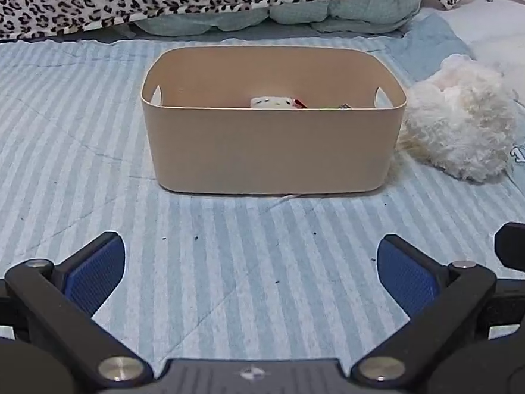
Operator: Which of the image's two halves, right or left, should you print if you want the white fluffy plush toy out of the print?
Robot: Left
Operator: If this photo were rotated a quarter turn clockwise, which part would the white fluffy plush toy end up in, bottom or top?
Robot: Bottom
